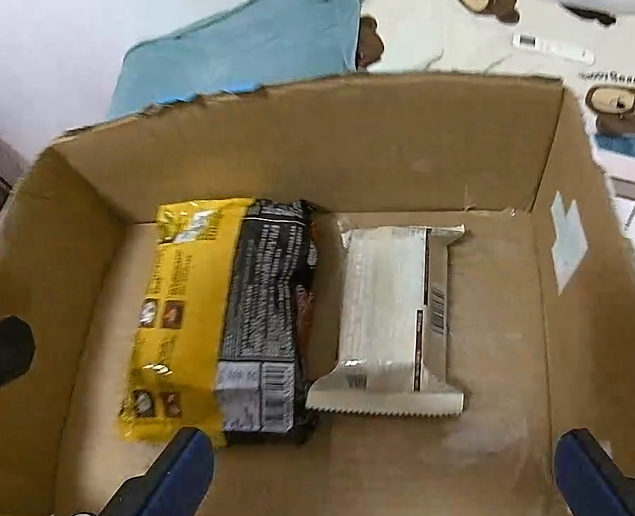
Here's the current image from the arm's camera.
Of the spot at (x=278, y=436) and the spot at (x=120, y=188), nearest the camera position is the spot at (x=278, y=436).
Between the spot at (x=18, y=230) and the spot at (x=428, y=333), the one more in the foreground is the spot at (x=428, y=333).
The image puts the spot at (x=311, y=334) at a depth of 0.252 metres.
